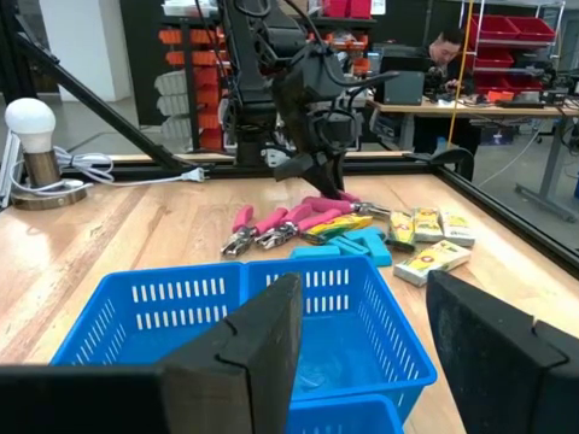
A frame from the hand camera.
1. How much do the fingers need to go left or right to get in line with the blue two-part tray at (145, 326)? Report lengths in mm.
left 169
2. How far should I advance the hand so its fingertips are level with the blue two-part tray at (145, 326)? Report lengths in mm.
189
